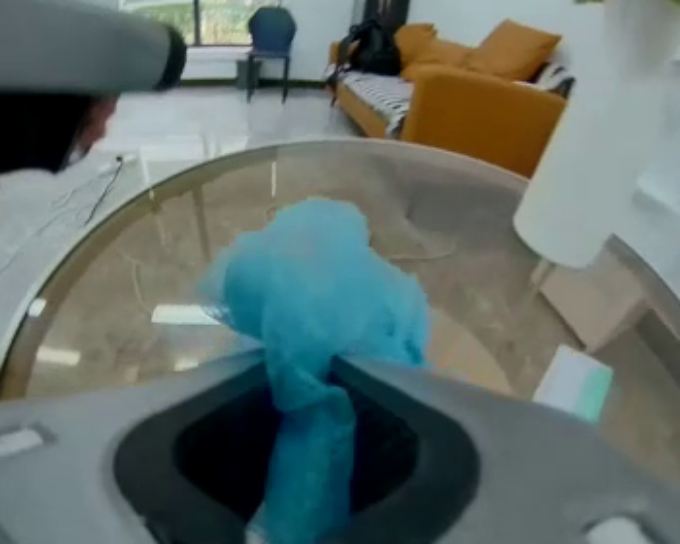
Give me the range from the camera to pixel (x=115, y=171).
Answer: 42.5 in
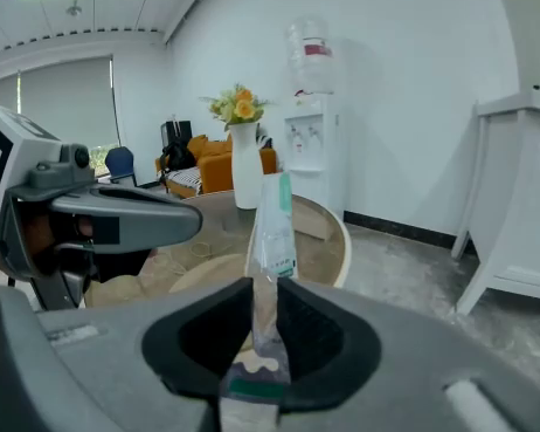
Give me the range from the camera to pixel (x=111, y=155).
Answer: 77.6 in
